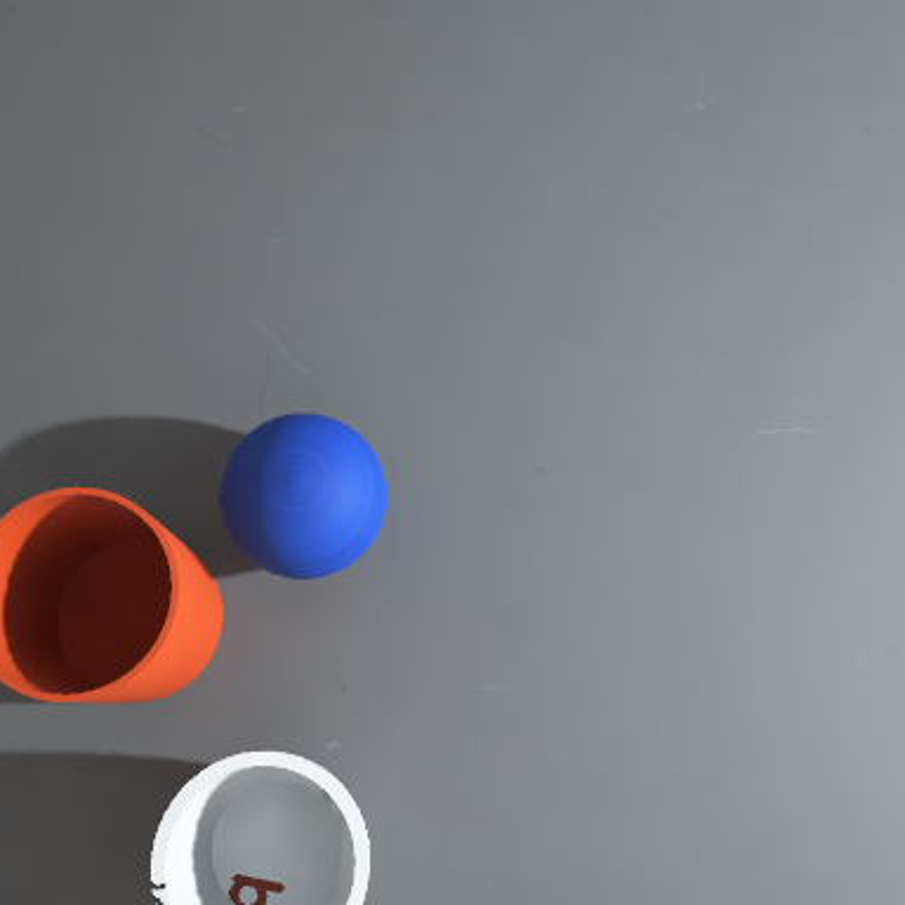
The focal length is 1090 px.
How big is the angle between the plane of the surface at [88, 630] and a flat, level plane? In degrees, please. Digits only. 0
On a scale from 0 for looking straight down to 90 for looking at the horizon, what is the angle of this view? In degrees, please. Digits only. 14
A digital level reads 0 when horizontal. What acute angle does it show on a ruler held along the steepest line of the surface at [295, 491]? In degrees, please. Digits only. 8
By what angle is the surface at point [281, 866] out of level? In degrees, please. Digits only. 0
